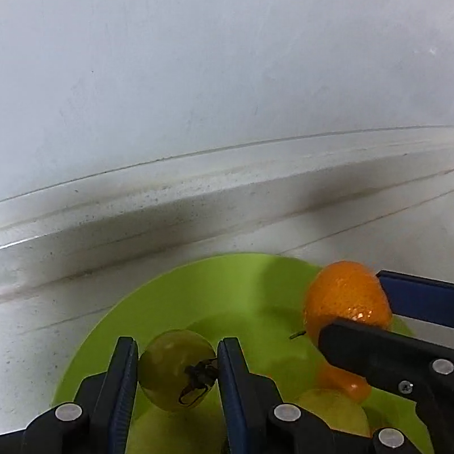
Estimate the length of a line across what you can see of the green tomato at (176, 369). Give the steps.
True span ≈ 2.9 cm
Edges: (175, 329), (179, 411)
Span in the image = √((179 - 175)² + (411 - 329)²) = 82 px
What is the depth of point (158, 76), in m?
0.151
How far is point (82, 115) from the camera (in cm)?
15.2
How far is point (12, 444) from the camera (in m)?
0.068
